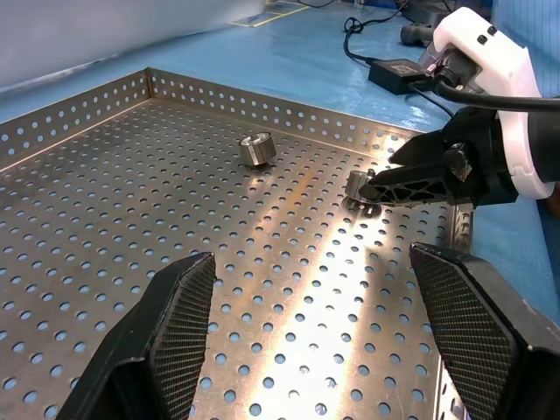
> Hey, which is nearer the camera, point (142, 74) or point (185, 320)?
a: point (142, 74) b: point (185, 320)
b
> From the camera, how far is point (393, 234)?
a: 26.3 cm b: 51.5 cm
a
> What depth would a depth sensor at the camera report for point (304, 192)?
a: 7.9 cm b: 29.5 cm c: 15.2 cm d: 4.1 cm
b
